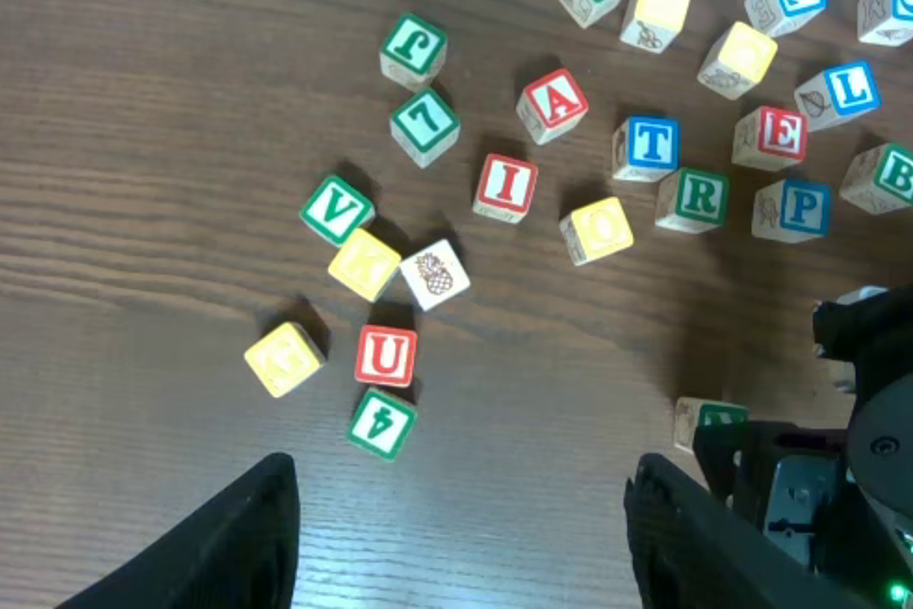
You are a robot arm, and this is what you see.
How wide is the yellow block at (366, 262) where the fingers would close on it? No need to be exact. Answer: Around 0.03 m across.
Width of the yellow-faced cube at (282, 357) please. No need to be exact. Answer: 0.03 m or so.
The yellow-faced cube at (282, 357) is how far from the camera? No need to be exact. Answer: 0.32 m or so.
